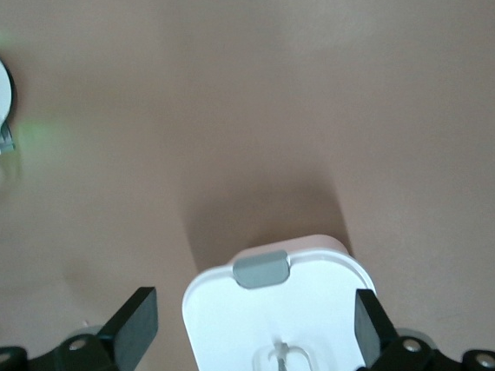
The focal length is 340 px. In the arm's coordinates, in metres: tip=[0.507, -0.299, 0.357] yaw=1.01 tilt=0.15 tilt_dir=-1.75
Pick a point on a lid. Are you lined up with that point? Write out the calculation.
Lid: at (269, 316)
Spot straight below the gripper: (303, 185)
Offset right in the image ≈ -0.031 m
Offset up in the image ≈ -0.131 m
Image right, in the arm's axes = (cos(yaw), sin(yaw)) = (cos(1.01), sin(1.01)) = (0.532, 0.847)
Image up, in the arm's axes = (-sin(yaw), cos(yaw)) = (-0.847, 0.532)
Move = offset right × image right + offset up × image up = -0.031 × (0.532, 0.847) + (-0.131) × (-0.847, 0.532) = (0.094, -0.096) m
New position = tip + move = (0.507, -0.299) + (0.094, -0.096) = (0.601, -0.395) m
Length of the move = √(0.094² + (-0.096)²) = 0.134 m
Lined up (within 0.02 m)? 0.134 ≥ 0.02, so no
